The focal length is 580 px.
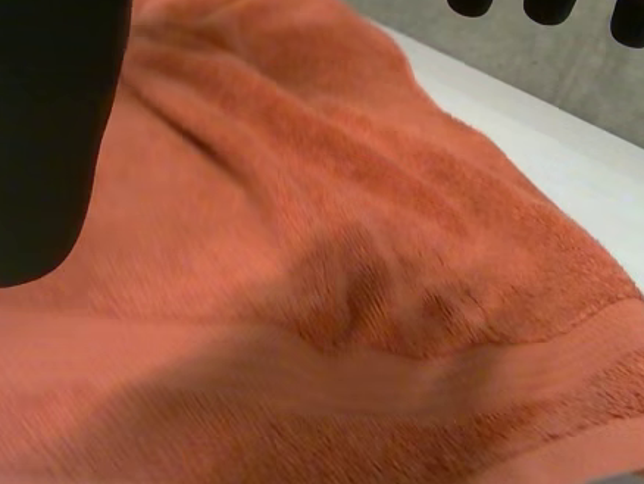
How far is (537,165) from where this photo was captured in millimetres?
467

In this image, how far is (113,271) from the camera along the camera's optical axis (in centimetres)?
21.1

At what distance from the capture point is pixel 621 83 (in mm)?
644

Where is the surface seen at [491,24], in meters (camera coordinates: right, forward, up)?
(0.217, 0.717, 0.279)

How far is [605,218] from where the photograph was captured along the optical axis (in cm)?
40.9

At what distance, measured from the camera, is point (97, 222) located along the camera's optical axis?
22.9 centimetres

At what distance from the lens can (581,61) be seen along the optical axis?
663 mm

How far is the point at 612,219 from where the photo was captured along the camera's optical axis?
41.0 centimetres

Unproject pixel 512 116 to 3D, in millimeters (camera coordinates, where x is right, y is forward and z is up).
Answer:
(200, 590, 131)

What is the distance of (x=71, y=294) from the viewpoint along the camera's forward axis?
20.2 centimetres

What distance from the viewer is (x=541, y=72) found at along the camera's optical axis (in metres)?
0.69
